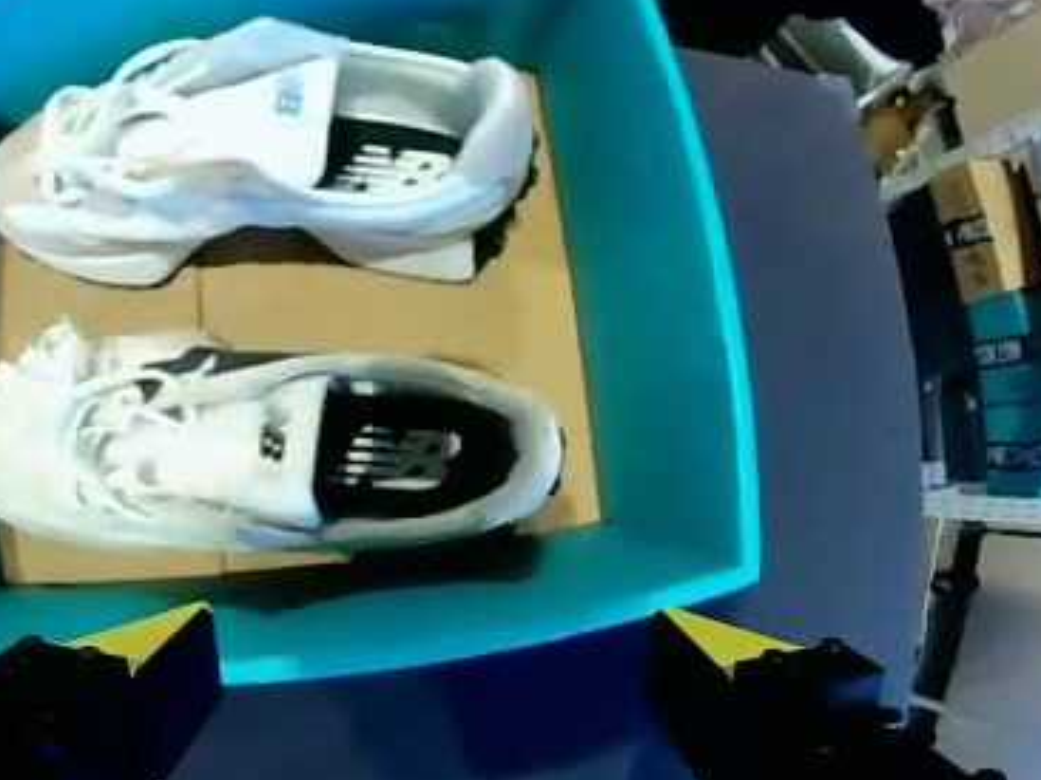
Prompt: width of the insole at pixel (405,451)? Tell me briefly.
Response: Close to 4.6 centimetres.

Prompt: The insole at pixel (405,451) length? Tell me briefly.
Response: I'd guess 7.0 centimetres.

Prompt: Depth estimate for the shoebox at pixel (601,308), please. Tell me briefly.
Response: Looks like 30.2 centimetres.

